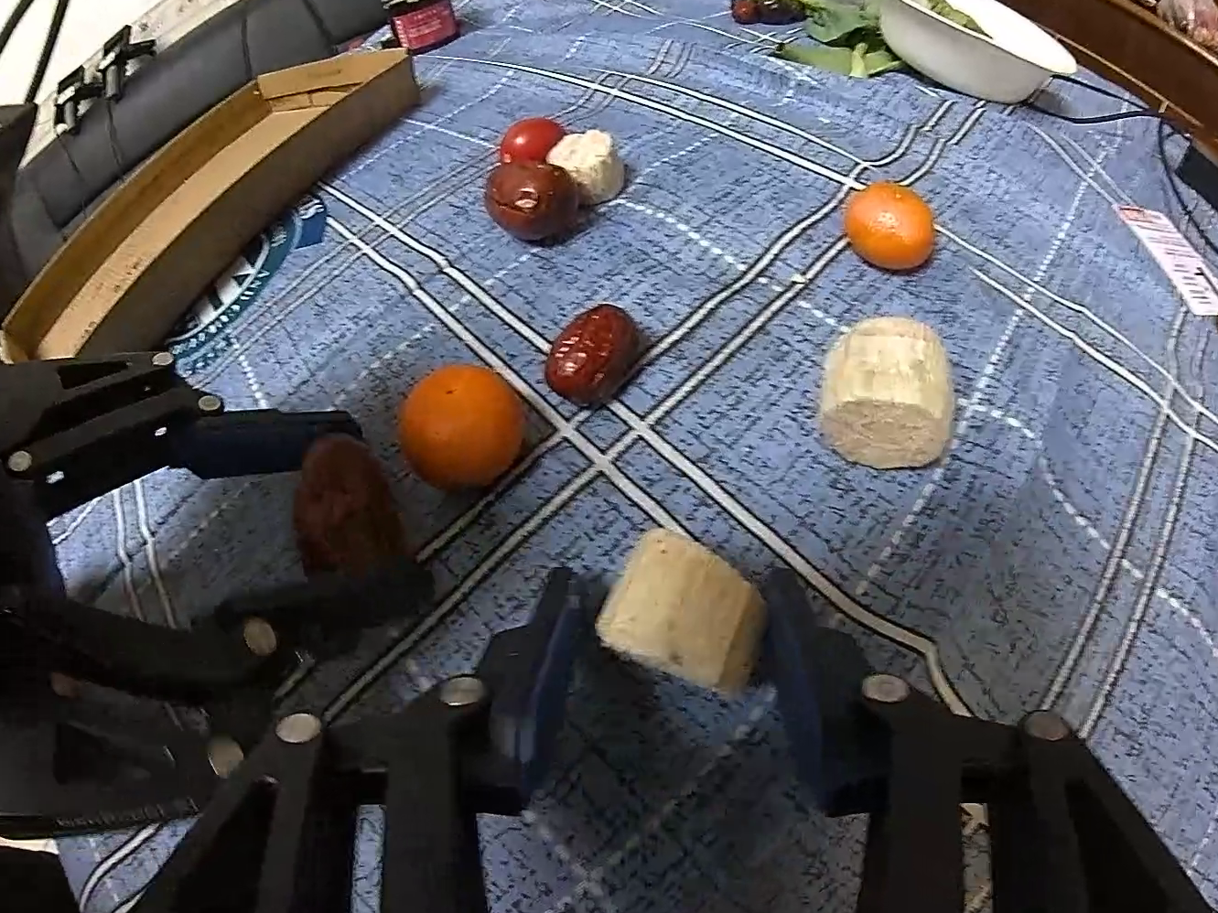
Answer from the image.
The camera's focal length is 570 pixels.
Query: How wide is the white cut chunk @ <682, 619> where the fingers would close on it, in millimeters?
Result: 31
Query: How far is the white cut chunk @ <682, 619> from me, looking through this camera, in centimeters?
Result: 9.9
